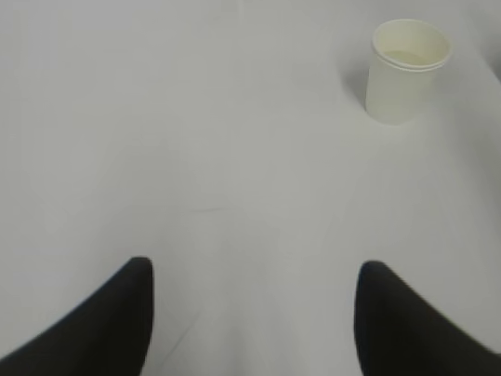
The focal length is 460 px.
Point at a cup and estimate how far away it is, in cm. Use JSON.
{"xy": [411, 49], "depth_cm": 46.2}
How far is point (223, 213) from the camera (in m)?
0.399
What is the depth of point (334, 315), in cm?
34.3
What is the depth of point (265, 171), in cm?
42.9
